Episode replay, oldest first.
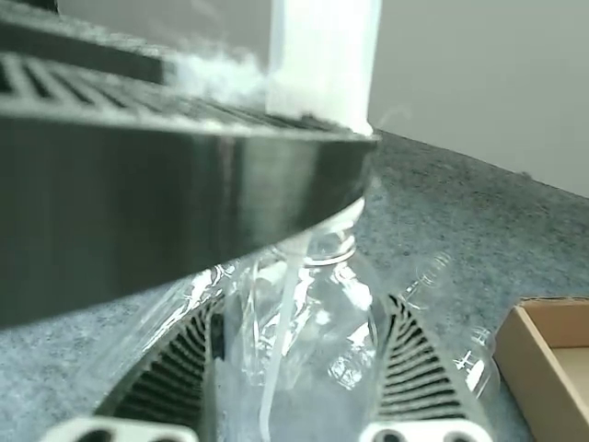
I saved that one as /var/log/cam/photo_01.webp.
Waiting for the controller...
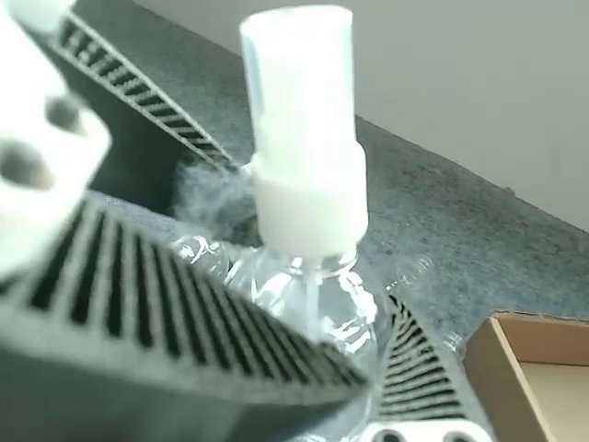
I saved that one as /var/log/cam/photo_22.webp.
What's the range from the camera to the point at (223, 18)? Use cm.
50.8 centimetres
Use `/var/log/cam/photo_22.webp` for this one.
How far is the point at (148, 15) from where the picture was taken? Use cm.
53.7 centimetres
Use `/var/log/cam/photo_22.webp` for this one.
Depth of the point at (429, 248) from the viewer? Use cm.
32.8 centimetres
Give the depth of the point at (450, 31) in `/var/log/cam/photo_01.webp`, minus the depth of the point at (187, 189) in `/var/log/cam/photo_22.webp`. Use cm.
30.1 centimetres
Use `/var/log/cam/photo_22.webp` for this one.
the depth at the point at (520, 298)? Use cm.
31.3 centimetres
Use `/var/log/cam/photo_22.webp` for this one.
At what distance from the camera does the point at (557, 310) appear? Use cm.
31.2 centimetres
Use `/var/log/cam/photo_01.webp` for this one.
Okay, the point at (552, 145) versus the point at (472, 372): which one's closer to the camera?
the point at (472, 372)
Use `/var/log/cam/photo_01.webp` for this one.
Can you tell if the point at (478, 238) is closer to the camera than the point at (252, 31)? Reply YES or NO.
YES
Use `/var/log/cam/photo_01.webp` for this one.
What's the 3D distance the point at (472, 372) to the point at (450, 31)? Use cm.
30.9 centimetres
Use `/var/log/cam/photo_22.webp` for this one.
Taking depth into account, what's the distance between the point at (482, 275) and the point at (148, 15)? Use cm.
50.5 centimetres
